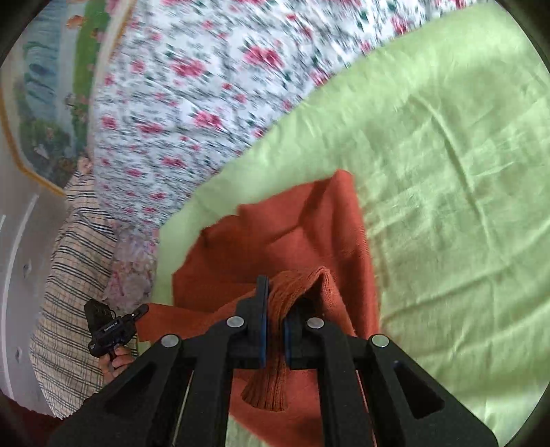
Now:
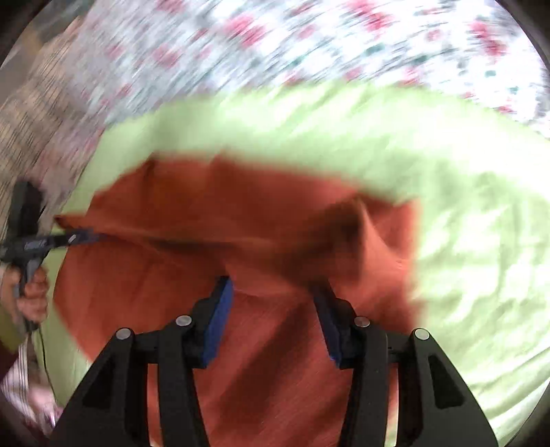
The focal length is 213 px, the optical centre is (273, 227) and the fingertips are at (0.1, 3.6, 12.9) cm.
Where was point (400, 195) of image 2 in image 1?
[337, 172]
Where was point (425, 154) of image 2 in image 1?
[355, 124]
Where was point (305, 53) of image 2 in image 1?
[252, 111]
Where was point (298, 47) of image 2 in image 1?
[245, 109]
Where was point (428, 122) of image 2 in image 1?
[347, 98]
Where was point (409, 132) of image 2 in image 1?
[338, 117]
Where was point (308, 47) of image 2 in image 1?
[251, 106]
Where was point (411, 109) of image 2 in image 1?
[331, 99]
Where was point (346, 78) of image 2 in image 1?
[286, 109]
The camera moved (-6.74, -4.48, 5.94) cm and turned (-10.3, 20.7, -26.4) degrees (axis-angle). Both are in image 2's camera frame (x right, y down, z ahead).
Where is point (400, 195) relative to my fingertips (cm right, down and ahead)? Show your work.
Same point in image 1: (337, 172)
Lens distortion: too large to triangulate
Estimated depth ≈ 13.4 cm
Right of the camera ≈ 9.2 cm
Down from the camera ≈ -2.3 cm
From the fingertips = (right, down, depth) − fingertips = (9.2, -2.3, 13.4) − (0.1, 3.6, 12.9) = (9.1, -5.9, 0.5) cm
If I closed now, would that point be between the fingertips? no
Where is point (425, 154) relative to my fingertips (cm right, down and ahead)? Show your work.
Same point in image 1: (355, 124)
Lens distortion: too large to triangulate
Estimated depth ≈ 13.5 cm
Right of the camera ≈ 12.5 cm
Down from the camera ≈ -6.0 cm
From the fingertips = (right, down, depth) − fingertips = (12.5, -6.0, 13.5) − (0.1, 3.6, 12.9) = (12.4, -9.6, 0.6) cm
If I closed now, would that point be between the fingertips? no
